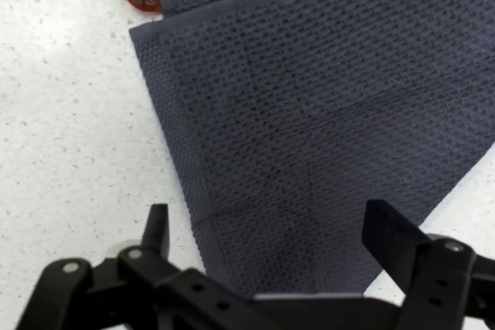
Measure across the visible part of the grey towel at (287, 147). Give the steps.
Physical size: about 21.9 cm
Edge pixels: (169, 147), (488, 147)
Size in the image = 488 - 169 = 319 px
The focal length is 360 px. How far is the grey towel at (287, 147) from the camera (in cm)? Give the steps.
Distance from the camera = focal length * physical size / size in the image = 360 * 21.9 / 319 = 24.7 cm
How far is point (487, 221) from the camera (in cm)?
27.5
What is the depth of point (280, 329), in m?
0.075
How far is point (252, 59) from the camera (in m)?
0.215
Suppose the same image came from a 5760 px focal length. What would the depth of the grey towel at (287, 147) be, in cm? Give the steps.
Distance from the camera = focal length * physical size / size in the image = 5760 * 21.9 / 319 = 395.4 cm
